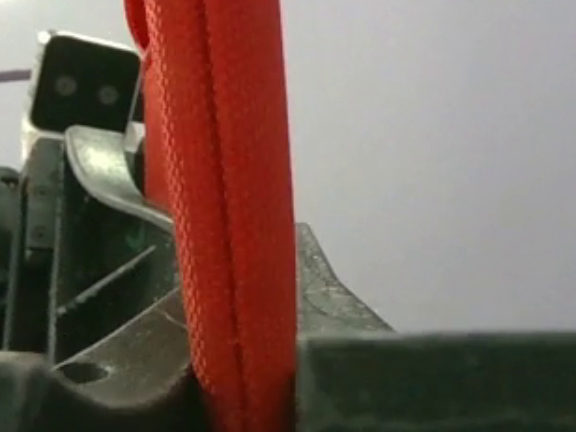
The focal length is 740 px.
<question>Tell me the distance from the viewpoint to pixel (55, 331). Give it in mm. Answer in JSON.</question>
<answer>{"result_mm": 246}</answer>
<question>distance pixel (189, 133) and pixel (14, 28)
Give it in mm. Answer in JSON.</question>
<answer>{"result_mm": 845}</answer>
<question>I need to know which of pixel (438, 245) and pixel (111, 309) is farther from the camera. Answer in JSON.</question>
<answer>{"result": "pixel (438, 245)"}</answer>
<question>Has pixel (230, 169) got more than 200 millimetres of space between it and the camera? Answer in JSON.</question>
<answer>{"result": false}</answer>
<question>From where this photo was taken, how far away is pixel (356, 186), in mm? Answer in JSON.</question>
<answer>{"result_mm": 634}</answer>
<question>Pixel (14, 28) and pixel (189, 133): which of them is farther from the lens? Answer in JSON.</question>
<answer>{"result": "pixel (14, 28)"}</answer>
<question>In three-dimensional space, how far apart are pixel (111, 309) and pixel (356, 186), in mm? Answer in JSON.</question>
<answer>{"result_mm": 418}</answer>
